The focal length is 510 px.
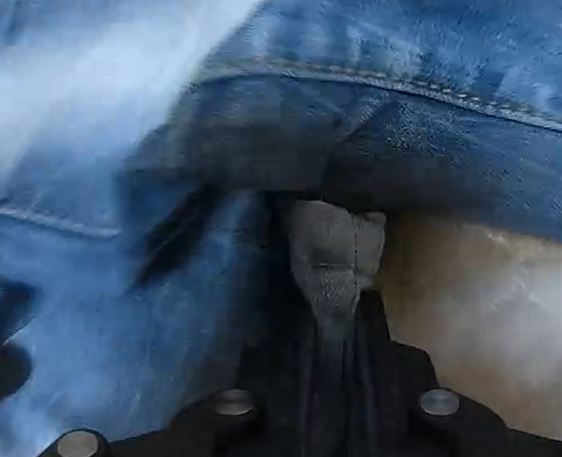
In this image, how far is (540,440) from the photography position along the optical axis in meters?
0.069

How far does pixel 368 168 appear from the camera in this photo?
0.107 meters

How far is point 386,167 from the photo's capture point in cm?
10.5

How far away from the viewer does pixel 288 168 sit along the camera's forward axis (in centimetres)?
11.1

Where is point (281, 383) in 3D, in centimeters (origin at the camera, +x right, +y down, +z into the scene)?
(0.0, 2.8, 9.0)

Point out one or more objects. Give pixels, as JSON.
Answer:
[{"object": "jeans", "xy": [403, 18]}]

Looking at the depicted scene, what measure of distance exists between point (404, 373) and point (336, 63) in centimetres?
6.1

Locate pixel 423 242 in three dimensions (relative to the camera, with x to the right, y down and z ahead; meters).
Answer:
(0.036, 0.004, 0.124)

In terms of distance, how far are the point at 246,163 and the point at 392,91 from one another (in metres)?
0.036

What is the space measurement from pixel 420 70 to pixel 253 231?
0.054 meters

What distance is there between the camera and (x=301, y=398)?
0.086 metres

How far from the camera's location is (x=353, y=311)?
0.110m

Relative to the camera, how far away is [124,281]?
0.410 ft

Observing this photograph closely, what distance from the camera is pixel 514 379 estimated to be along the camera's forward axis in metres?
0.104
